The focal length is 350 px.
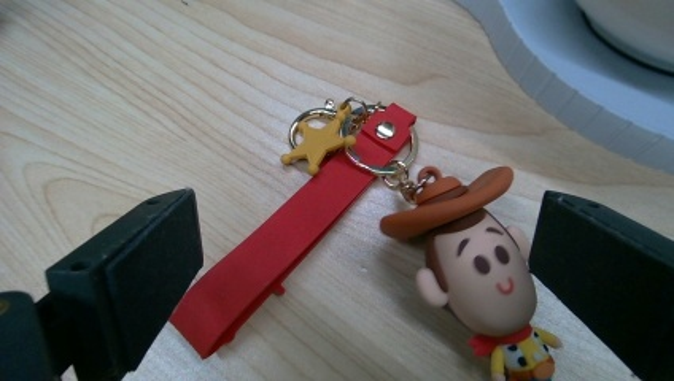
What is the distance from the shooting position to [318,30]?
166 millimetres

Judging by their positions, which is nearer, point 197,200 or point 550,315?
point 550,315

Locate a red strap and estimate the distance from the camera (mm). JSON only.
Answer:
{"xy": [278, 254], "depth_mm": 108}

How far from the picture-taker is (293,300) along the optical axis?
0.111m

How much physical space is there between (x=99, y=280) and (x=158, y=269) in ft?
0.048

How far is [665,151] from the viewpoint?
118mm

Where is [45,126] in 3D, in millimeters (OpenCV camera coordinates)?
(-126, -28, 149)

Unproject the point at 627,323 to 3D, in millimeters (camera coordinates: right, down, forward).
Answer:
(54, 25, 64)

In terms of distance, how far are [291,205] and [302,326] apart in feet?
0.127

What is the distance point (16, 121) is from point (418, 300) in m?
0.184

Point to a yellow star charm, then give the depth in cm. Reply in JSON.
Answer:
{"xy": [317, 143], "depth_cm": 12.8}

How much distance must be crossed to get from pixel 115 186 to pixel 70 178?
0.065 feet

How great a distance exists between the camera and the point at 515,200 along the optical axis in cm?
12.2

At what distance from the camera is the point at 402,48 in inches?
6.21

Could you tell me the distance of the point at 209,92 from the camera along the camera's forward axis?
5.99 inches

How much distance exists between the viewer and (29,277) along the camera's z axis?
11.9 cm

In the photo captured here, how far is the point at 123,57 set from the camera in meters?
0.165

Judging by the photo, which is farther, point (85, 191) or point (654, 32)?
point (85, 191)

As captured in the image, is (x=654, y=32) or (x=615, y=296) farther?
(x=654, y=32)
